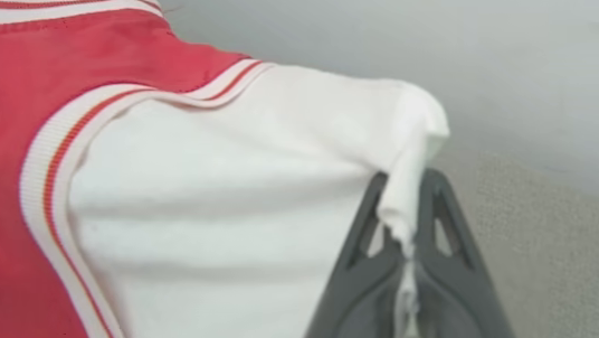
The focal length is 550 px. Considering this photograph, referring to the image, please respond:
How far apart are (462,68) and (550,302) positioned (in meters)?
0.277

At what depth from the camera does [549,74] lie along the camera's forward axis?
48.9 cm

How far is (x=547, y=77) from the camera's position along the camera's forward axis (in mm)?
492

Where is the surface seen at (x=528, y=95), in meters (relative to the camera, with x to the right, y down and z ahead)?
(0.228, -0.074, 0.515)

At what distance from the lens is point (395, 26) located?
0.532 metres

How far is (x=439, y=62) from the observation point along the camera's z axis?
536 mm

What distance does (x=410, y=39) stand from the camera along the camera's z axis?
1.752 feet

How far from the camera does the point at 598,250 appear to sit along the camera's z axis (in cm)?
36.2

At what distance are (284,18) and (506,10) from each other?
0.235 meters

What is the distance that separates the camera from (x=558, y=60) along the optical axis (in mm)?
475

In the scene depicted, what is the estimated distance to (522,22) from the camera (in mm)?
468

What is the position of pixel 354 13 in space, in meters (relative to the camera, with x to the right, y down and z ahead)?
(0.056, -0.156, 0.543)

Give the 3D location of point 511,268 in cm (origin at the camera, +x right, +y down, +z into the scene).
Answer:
(13.8, 6.5, 34.1)

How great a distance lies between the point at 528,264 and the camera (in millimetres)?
346
